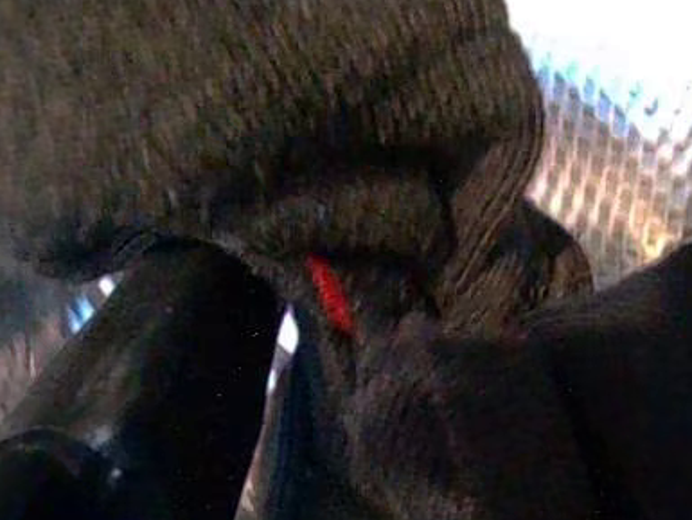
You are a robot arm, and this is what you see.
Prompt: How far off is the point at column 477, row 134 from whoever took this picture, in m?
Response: Estimated at 0.074 m.

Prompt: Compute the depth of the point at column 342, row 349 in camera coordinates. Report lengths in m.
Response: The depth is 0.080 m.

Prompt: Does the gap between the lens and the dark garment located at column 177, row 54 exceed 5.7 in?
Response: no

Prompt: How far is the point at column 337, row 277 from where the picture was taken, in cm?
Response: The depth is 7.5 cm.

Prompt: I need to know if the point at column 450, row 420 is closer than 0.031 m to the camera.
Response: no

